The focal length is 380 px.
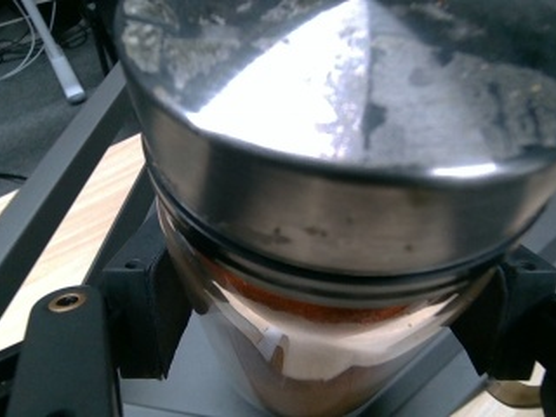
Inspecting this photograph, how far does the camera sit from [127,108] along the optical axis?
0.159m

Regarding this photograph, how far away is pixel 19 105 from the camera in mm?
1496

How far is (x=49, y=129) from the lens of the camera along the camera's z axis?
1.389m

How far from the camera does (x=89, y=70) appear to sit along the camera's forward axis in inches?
61.50

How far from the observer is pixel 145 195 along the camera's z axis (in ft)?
0.622

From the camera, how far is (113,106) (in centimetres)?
15.3

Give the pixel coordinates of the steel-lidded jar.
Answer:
(360, 174)

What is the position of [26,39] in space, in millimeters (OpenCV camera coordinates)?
(-1145, -773, 1707)

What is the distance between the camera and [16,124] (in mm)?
1418

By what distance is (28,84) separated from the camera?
1.587m
